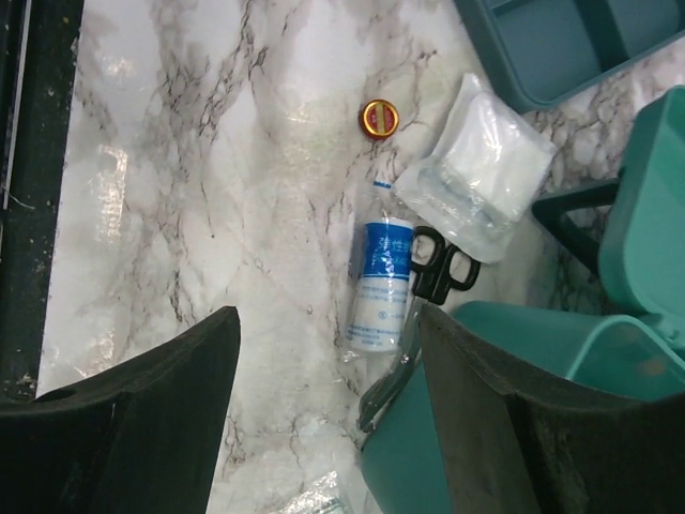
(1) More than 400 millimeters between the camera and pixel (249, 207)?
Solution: nope
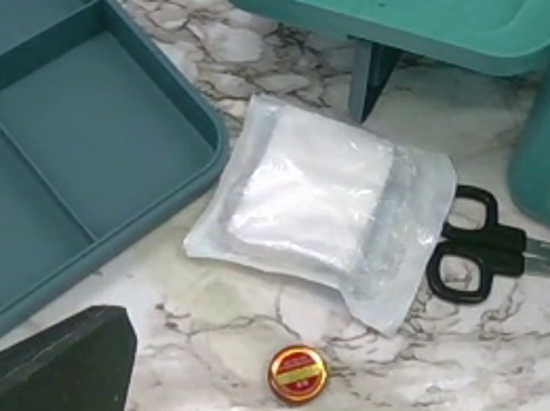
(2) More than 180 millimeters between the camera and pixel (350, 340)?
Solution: yep
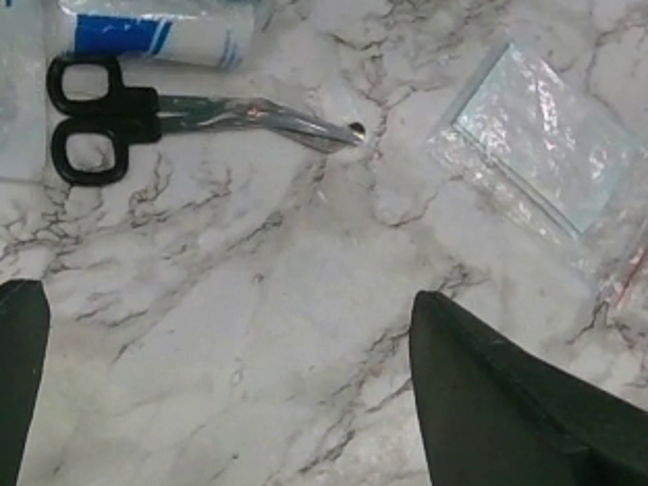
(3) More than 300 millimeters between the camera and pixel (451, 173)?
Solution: yep
